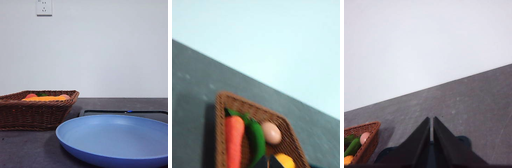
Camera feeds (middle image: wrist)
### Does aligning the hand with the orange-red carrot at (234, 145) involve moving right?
no

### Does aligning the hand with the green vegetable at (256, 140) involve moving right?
no

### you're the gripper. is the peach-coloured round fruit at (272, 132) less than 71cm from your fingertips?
yes

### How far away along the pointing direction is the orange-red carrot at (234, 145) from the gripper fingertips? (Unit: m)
0.216m

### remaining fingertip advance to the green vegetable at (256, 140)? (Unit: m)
0.264m

